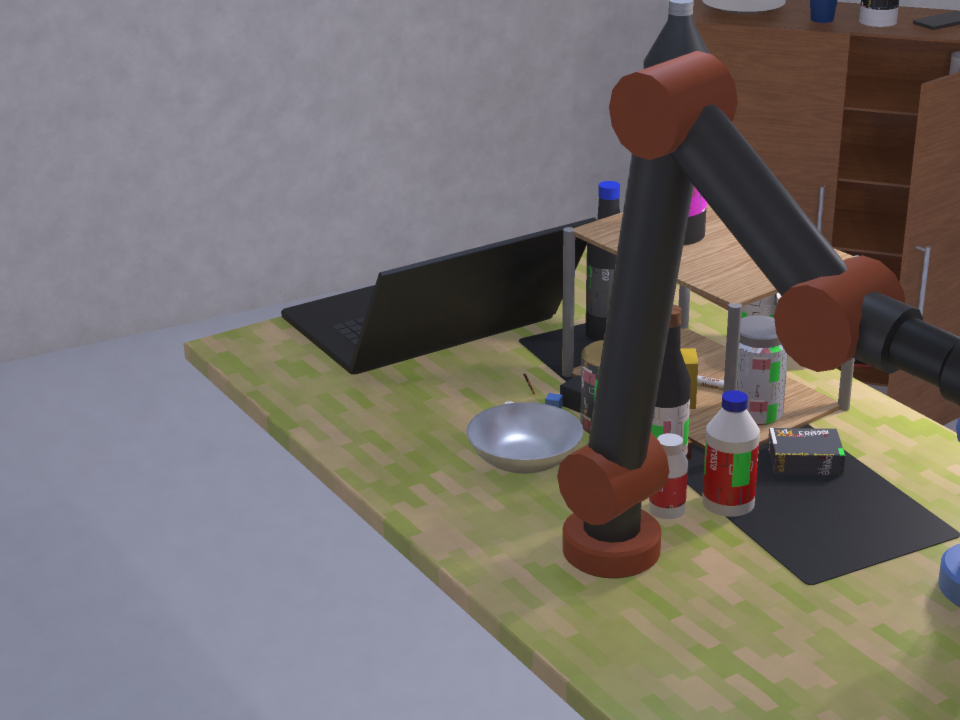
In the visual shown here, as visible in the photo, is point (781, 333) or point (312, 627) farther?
point (312, 627)

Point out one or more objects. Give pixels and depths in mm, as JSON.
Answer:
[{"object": "box", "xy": [806, 451], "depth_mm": 2056}]

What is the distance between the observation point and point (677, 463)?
1951mm

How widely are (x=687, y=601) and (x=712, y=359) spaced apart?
576 mm

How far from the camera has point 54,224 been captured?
434.2 cm

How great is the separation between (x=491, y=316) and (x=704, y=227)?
0.36 m

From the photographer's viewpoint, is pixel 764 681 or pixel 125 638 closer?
pixel 764 681

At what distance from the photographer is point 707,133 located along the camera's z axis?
1.59 m

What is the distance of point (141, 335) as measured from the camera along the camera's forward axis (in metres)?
4.57

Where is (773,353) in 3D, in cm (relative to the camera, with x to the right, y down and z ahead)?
(37.2, -0.8, 211.0)

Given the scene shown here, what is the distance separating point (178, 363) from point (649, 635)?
2830 millimetres

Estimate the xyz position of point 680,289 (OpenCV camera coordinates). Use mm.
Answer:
(289, -101, 2396)

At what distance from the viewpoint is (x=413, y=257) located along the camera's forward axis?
4881 mm

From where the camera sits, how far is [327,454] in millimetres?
2127

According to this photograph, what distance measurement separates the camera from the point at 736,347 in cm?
201.4

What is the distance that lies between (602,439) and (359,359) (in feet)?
1.88

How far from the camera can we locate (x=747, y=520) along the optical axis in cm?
197.2

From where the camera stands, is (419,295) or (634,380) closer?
(634,380)
